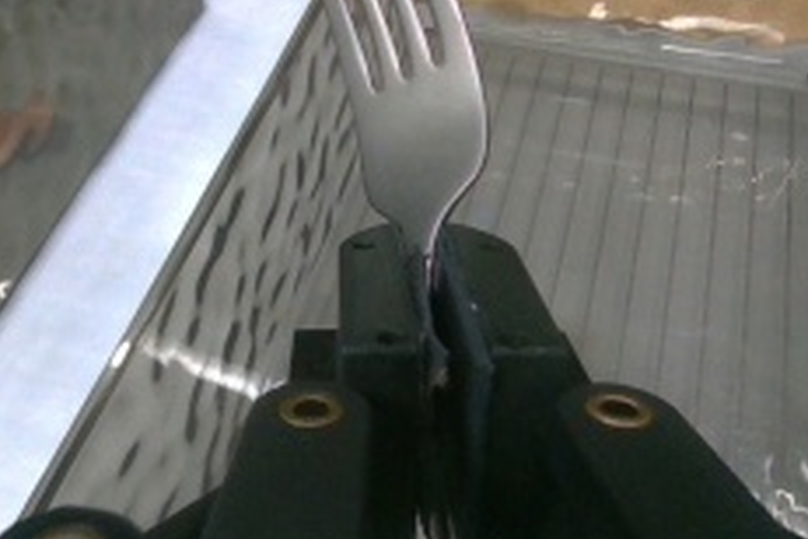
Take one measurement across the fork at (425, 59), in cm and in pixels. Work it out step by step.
Physical size ≈ 1.7 cm
Endpoints: (349, 79), (471, 48)
Apparent size = √((471 − 349)² + (79 − 48)²) = 126 px
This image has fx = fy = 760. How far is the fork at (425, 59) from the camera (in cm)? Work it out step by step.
Distance = focal length × physical size / apparent size = 760 × 1.7 / 126 = 10.3 cm
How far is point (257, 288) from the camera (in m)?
0.185
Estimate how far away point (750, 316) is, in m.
0.209
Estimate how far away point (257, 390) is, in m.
0.201
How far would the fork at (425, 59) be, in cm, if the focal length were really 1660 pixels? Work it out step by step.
Distance = focal length × physical size / apparent size = 1660 × 1.7 / 126 = 22.4 cm
